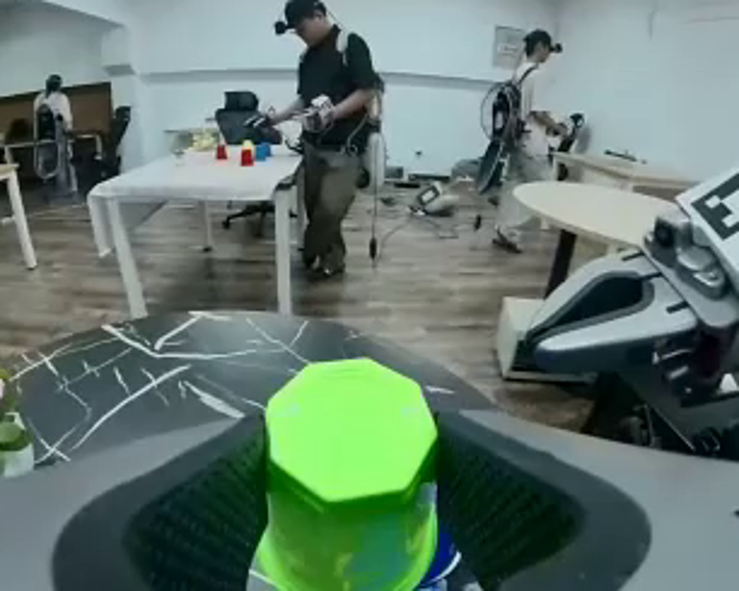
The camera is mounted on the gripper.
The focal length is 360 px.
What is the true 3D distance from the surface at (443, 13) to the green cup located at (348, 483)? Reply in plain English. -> The actual distance between the surface at (443, 13) and the green cup located at (348, 483) is close to 499 centimeters.
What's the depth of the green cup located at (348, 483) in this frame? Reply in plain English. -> Measured from the camera, the green cup located at (348, 483) is 9 centimeters away.
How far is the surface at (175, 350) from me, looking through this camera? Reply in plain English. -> From where the picture was taken, the surface at (175, 350) is about 49 centimeters away.
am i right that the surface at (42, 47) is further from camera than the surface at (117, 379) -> Yep.
